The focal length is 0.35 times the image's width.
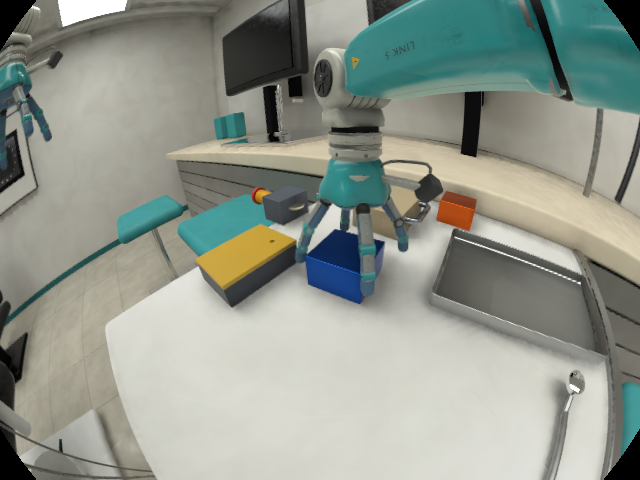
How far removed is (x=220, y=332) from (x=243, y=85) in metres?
1.811

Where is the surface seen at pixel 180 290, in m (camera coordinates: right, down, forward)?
(-0.219, 0.079, 0.299)

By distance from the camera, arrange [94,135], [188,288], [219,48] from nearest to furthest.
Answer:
[188,288], [94,135], [219,48]

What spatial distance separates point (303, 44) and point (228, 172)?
947 mm

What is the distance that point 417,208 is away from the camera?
0.434 m

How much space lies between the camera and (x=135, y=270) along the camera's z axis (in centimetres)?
170.1

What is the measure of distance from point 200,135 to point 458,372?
3547mm

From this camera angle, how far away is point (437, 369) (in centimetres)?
18.0

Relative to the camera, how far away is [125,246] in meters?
2.122

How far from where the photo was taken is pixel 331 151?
223mm

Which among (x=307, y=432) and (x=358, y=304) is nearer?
(x=307, y=432)

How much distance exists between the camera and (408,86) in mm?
115

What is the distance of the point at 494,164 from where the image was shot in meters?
0.709

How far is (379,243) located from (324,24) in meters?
1.894

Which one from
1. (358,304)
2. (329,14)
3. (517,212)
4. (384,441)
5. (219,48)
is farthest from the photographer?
(219,48)

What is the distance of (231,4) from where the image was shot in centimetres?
159.5

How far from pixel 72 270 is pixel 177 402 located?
3459 millimetres

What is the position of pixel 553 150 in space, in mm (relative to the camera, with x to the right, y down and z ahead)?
(1312, -503, 685)

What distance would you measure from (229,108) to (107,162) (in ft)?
5.748

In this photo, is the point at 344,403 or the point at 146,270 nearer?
the point at 344,403

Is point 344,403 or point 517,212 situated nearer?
point 344,403

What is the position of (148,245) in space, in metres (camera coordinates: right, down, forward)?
(-2.025, 0.065, 2.104)

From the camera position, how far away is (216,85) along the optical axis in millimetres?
2527
